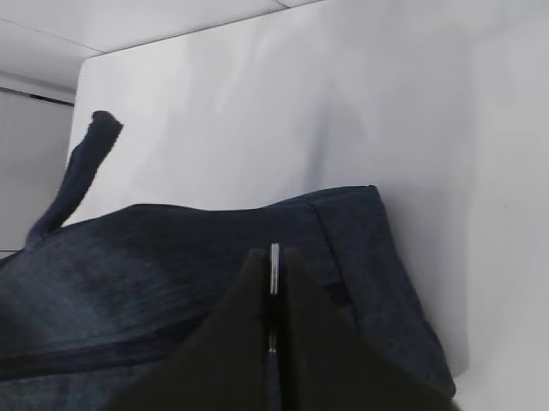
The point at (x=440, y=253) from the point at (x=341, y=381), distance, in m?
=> 0.218 m
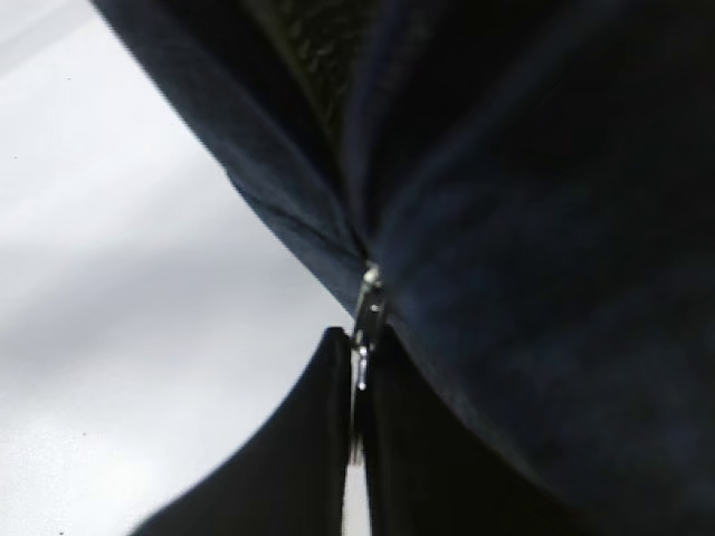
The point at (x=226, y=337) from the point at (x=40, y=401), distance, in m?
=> 0.083 m
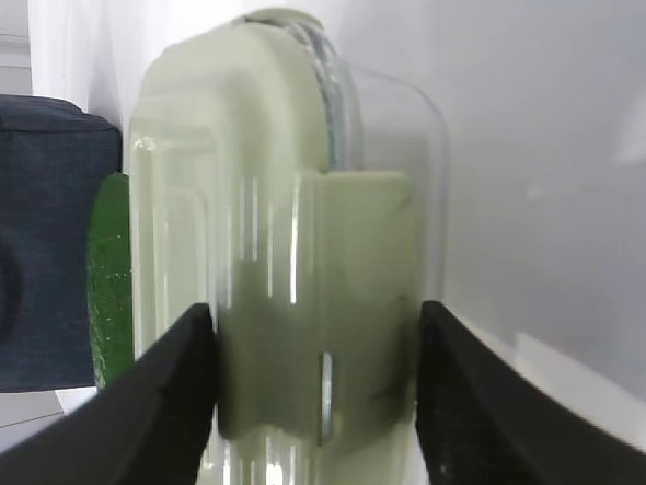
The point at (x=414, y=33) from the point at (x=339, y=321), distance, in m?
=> 0.092 m
